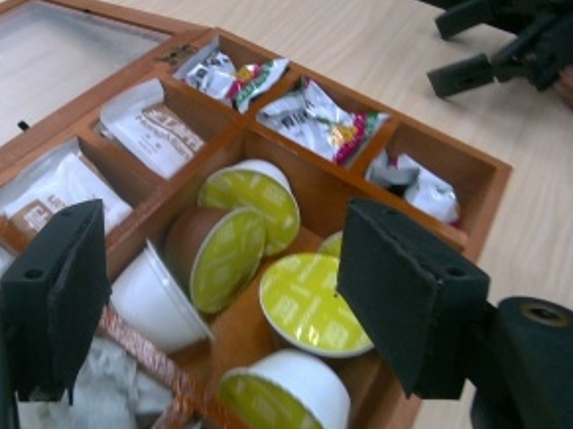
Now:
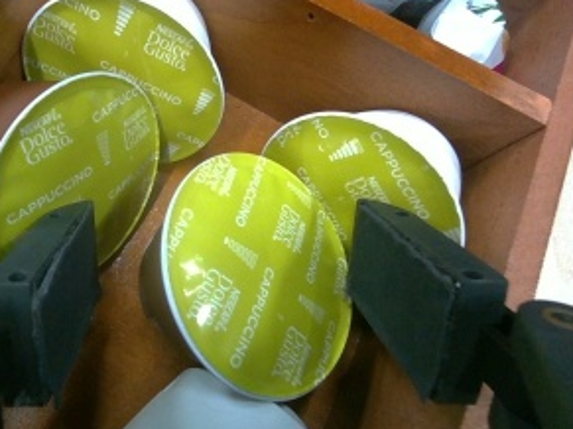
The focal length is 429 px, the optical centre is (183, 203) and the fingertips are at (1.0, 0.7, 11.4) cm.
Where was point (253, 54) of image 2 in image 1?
[313, 203]
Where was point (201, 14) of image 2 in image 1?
[289, 181]
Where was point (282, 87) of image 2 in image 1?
[327, 221]
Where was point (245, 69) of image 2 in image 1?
[308, 211]
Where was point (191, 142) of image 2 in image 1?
[279, 245]
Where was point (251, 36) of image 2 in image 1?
[312, 193]
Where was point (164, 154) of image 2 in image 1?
[265, 250]
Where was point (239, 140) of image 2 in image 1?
[302, 249]
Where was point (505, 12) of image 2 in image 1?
[456, 193]
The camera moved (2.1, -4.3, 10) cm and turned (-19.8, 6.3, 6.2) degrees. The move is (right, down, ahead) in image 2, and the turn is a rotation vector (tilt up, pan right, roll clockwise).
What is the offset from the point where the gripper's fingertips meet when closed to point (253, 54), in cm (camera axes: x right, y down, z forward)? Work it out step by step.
Same point in image 1: (313, 203)
Lens distortion: small
With the camera's turn undone = (313, 203) rotated by (19.8, -6.3, -6.2) degrees = (260, 38)
Disparity in y = 38 - 54 = -16 px
Pixels from centre = 38 - 203 = -165 px
Depth = (focal length * move down - pixels from centre * move ahead) / disparity = (429 * (-4.3) - (-165) * 10) / (-16) = (-1844.7 - (-1650)) / (-16) = -194.7 / (-16) = 12.2 cm
Right of the camera = (x - centre x) * depth / focal length = (253 - 183) * 12.2 / 429 = 2.0 cm
Down from the camera = (y - centre y) * depth / focal length = (54 - 203) * 12.2 / 429 = -4.2 cm
Offset = (right, down, depth) - fingertips = (2.0, -4.2, 12.2) - (1.0, 0.7, 11.4) = (1.0, -4.9, 0.8) cm
Between the fingers? no
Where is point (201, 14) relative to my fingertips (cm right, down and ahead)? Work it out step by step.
Same point in image 1: (289, 181)
Lens distortion: small
With the camera's turn undone = (289, 181) rotated by (19.8, -6.3, -6.2) degrees = (235, 16)
Disparity in x = 235 - 201 = 34 px
Pixels from centre = 235 - 183 = 52 px
Depth = (focal length * move right - pixels from centre * move ahead) / disparity = (429 * 2.1 - 52 * 10) / 34 = (900.9 - 520) / 34 = 380.9 / 34 = 11.2 cm
Right of the camera = (x - centre x) * depth / focal length = (201 - 183) * 11.2 / 429 = 0.5 cm
Down from the camera = (y - centre y) * depth / focal length = (14 - 203) * 11.2 / 429 = -4.9 cm
Offset = (right, down, depth) - fingertips = (0.5, -4.9, 11.2) - (1.0, 0.7, 11.4) = (-0.5, -5.6, -0.2) cm
Between the fingers? no
